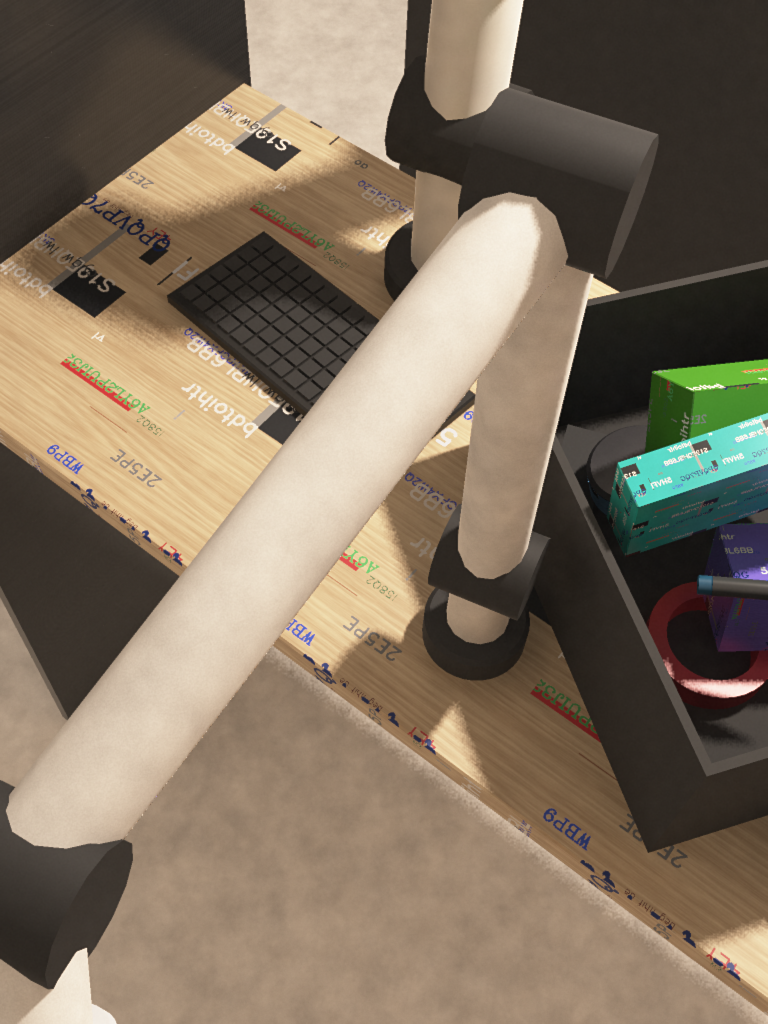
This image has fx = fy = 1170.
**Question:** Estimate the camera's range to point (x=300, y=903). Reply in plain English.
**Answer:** The depth is 1777 mm.

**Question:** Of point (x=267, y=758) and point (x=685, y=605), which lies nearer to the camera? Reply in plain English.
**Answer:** Point (x=685, y=605) is in front.

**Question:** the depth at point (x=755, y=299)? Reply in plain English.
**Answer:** I'd estimate 1024 mm.

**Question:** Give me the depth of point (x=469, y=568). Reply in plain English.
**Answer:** The depth is 850 mm.

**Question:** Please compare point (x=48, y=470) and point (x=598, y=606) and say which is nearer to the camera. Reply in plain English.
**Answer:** That would be point (x=598, y=606).

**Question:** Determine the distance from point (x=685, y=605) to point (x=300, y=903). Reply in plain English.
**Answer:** ~1019 mm

